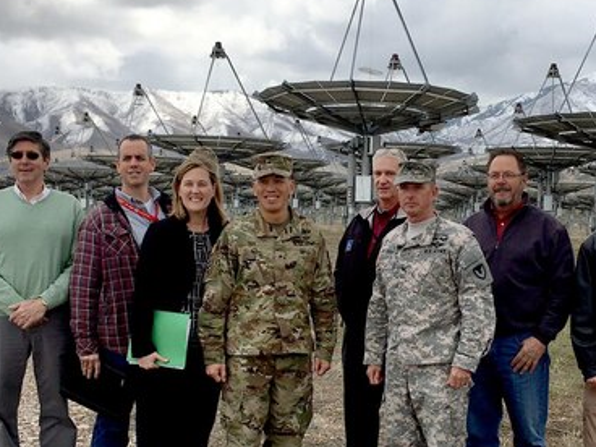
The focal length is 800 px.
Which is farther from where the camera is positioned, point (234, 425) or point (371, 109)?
point (371, 109)

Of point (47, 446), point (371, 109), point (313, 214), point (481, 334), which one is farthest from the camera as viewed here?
point (313, 214)

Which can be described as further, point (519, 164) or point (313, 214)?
point (313, 214)

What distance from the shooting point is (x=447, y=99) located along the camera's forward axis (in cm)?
1995

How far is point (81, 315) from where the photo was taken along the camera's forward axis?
182 inches

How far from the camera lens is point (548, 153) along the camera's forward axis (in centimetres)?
3332

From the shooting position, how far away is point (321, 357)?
4.49m

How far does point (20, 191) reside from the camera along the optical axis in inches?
194

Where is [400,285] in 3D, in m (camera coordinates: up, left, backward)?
(-0.35, -0.57, -4.38)

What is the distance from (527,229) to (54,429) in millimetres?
3086

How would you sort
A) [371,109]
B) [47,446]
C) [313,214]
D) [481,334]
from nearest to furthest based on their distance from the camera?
[481,334] → [47,446] → [371,109] → [313,214]

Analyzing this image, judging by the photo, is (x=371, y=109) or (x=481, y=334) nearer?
(x=481, y=334)

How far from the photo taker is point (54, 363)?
4836 millimetres

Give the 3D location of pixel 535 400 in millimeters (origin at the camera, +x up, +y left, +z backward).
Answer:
(-1029, -1378, -4488)

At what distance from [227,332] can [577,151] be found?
99.4 ft

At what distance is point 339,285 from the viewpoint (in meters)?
5.35

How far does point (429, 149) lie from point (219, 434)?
32.3 m

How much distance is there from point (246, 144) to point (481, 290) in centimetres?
2638

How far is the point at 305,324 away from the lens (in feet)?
14.6

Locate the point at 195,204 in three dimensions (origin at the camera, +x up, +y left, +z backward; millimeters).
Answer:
(101, 574, -4546)

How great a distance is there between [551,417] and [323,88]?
1279 cm

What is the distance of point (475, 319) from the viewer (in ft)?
13.6

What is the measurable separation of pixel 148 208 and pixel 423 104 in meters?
15.9
